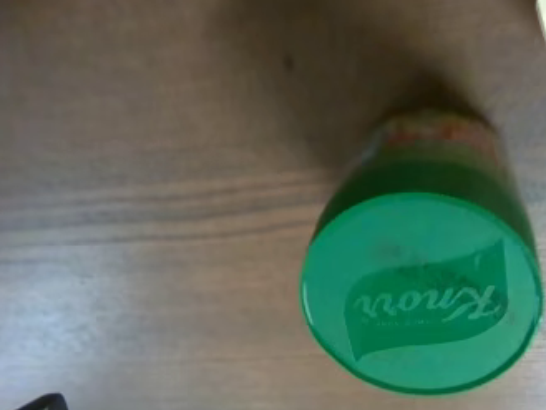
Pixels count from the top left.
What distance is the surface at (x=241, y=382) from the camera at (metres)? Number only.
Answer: 0.29
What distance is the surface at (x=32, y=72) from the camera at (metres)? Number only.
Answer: 0.25
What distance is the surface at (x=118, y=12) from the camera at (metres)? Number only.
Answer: 0.22
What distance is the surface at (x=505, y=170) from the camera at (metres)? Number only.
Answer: 0.17
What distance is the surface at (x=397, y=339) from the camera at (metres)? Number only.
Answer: 0.15
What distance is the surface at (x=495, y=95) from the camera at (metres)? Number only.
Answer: 0.19
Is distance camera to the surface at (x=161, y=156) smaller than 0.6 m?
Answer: yes
